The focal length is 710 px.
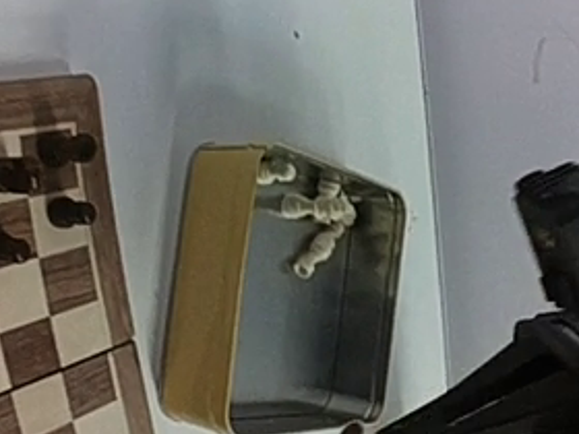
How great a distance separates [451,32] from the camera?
2.259ft

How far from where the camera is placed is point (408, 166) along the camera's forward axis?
2.184 feet

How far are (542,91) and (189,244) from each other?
1.322 ft

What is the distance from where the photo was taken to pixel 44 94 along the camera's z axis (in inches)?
13.13

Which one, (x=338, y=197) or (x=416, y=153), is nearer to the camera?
(x=338, y=197)

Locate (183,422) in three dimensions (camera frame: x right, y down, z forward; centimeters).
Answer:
(-7.0, 13.4, 44.4)

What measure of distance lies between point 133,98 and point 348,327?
263mm

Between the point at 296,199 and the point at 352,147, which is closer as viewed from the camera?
the point at 296,199

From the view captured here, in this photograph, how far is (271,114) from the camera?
0.507 metres

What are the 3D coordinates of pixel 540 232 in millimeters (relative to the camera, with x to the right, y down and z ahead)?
(86, 6, 232)

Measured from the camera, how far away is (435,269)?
716mm

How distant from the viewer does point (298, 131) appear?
53.4cm

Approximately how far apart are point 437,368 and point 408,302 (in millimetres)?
106

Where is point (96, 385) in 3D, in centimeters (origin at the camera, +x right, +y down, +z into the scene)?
(-10.3, 9.0, 36.0)

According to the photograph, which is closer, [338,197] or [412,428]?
[412,428]

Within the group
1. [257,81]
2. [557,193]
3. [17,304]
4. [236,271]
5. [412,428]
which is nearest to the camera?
[557,193]

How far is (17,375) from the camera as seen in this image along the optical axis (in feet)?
1.058

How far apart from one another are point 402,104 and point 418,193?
0.300 ft

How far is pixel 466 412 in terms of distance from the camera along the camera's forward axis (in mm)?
265

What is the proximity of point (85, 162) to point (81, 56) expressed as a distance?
0.085 meters

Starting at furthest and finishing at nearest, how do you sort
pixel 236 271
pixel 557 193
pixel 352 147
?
pixel 352 147 > pixel 236 271 > pixel 557 193

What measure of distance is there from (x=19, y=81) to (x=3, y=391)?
149mm

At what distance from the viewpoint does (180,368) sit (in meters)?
0.419
